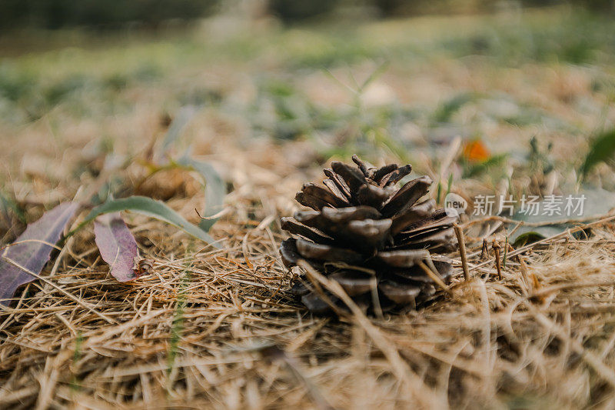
### gripper aperture needed for the pine cone at pixel (369, 237)?
Options: 0.057 meters | 0.515 meters | 0.119 meters | 0.247 meters
0.057 meters

### Can you tell me which is farther away, the pine cone at pixel (369, 237) or the purple-tinged leaf at pixel (116, 245)?
Options: the purple-tinged leaf | the pine cone
the purple-tinged leaf

### Camera-to-green leaf at pixel (148, 211) range?
Options: 0.386 meters | 1.397 meters | 0.735 meters | 0.203 meters
0.203 meters

### What would a ruler say the thin stick at pixel (462, 250) is, lengthwise?
Options: 0.020 meters | 0.036 meters
0.020 meters

### How wide is the thin stick at pixel (462, 250) from the gripper's point of view, in metres?
0.002 meters

### Depth estimate for the thin stick at pixel (462, 250), please.
Options: 0.025 meters | 0.048 meters | 0.179 meters | 0.093 meters
0.179 meters

### Give me the width of the purple-tinged leaf at pixel (116, 245), please. I need it in metres.
0.014 meters

